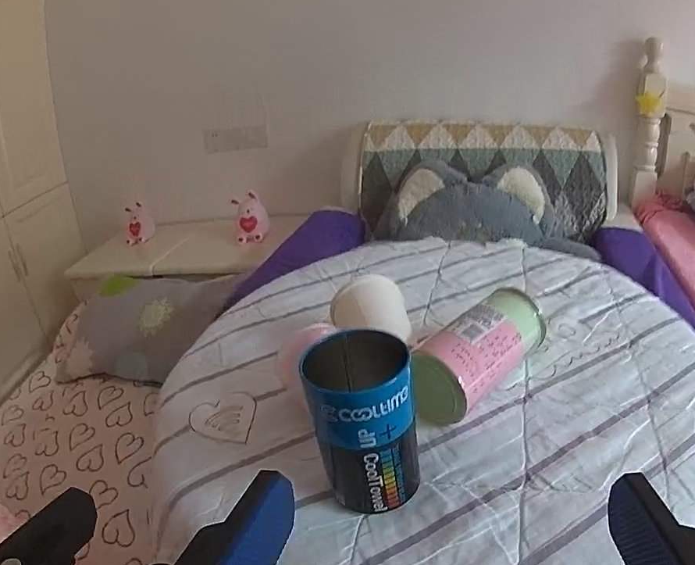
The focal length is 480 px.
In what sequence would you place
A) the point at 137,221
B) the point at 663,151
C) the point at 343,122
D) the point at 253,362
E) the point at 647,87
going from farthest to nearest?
the point at 137,221, the point at 343,122, the point at 663,151, the point at 647,87, the point at 253,362

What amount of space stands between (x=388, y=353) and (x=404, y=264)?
1.163 feet

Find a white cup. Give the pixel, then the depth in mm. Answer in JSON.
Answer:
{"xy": [370, 307], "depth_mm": 430}

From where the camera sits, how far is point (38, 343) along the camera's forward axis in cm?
180.6

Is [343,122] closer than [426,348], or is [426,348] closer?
[426,348]

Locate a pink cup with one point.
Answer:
(300, 350)

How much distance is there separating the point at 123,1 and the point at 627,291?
1.925 metres

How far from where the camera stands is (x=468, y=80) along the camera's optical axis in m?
1.308

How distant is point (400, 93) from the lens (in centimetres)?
138.9

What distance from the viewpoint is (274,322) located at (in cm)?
54.2

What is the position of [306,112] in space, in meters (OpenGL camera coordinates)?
(-0.150, 0.551, -1.508)

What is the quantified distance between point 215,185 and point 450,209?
96.5 cm

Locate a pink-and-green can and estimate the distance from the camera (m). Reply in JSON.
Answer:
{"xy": [486, 354], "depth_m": 0.358}

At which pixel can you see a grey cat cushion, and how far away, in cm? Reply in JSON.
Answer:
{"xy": [466, 205], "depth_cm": 111.6}

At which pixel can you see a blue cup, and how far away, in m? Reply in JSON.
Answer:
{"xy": [366, 424], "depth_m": 0.259}

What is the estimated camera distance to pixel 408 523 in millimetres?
284

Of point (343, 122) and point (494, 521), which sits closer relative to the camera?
point (494, 521)

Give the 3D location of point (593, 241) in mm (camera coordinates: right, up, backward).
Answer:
(595, 115, -1073)

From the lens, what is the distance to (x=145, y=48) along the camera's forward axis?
1558mm

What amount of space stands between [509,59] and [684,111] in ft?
1.743

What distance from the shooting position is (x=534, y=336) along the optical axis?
0.399 meters

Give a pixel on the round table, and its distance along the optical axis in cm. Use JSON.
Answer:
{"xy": [536, 506], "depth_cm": 27.3}

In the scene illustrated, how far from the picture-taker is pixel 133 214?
5.581 feet
